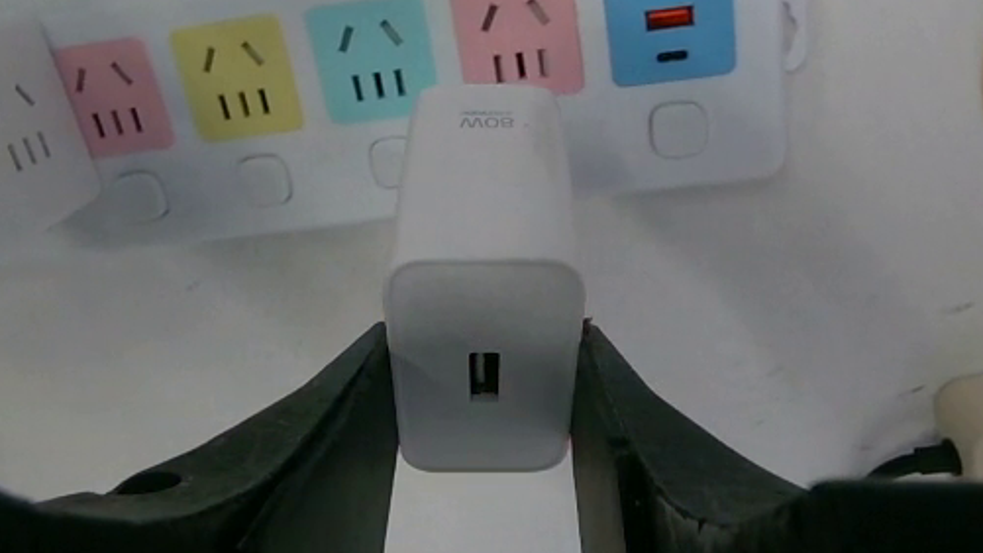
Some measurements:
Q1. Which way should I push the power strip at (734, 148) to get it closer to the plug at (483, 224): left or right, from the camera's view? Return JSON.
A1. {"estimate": "left"}

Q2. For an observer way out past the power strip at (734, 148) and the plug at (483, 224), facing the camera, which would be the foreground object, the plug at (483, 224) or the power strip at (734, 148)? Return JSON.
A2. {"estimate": "the power strip"}

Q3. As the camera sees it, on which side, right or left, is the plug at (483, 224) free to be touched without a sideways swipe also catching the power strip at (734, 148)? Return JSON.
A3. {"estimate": "left"}

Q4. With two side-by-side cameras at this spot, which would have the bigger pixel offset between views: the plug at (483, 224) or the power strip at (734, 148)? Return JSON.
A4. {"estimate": "the plug"}

